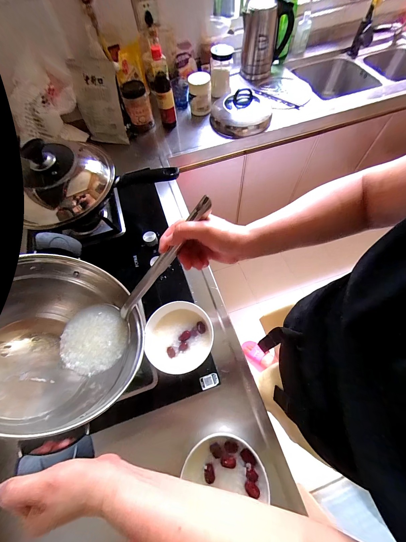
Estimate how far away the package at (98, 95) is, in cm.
76.5
